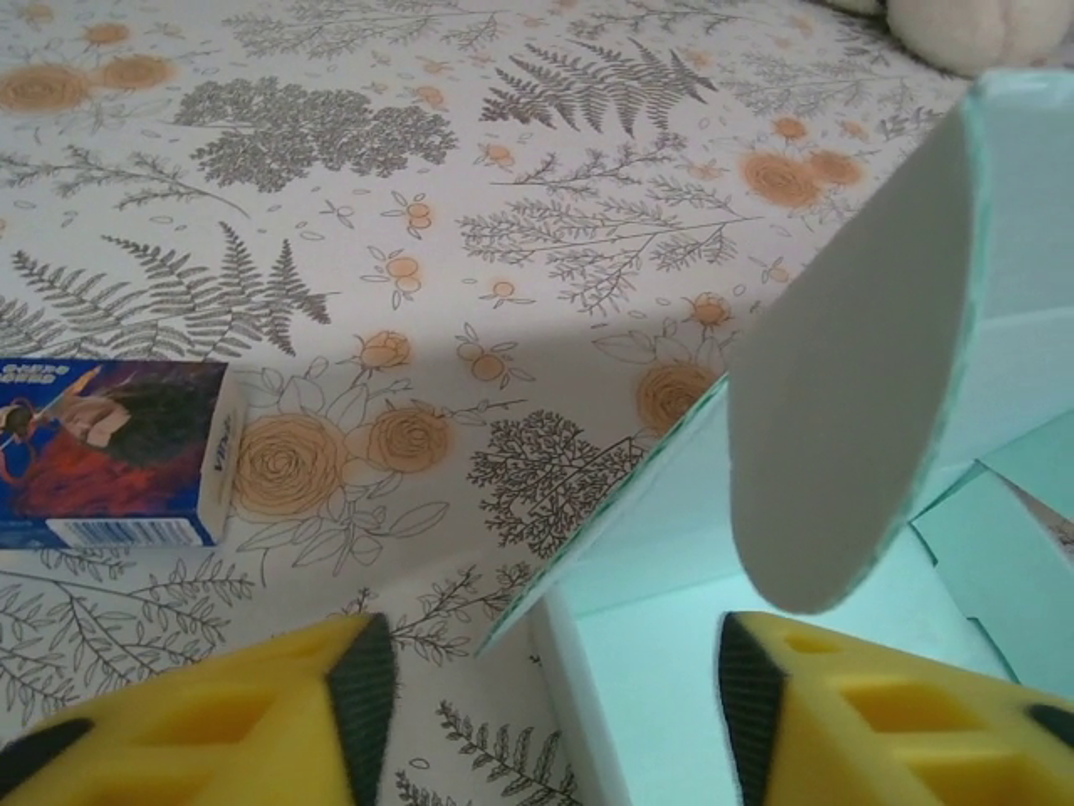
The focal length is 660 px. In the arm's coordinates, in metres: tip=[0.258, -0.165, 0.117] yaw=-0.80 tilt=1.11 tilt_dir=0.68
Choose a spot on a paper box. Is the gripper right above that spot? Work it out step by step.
Paper box: pixel (118, 449)
Where the gripper would land: (489, 761)
Gap right in the image ~ -0.109 m
Gap up in the image ~ 0.069 m
Image right, in the arm's axes = (cos(yaw), sin(yaw)) = (cos(-0.80), sin(-0.80)) = (0.697, -0.717)
Image up, in the arm's axes = (-sin(yaw), cos(yaw)) = (0.717, 0.697)
Move = gap right * image right + gap up * image up = -0.109 * (0.697, -0.717) + 0.069 * (0.717, 0.697) = (-0.026, 0.126) m
New position = tip + move = (0.258, -0.165) + (-0.026, 0.126) = (0.232, -0.039) m
Length of the move = sqrt((-0.026)**2 + 0.126**2) = 0.129 m
Lined up (within 0.02 m)? 0.129 >= 0.02, so no
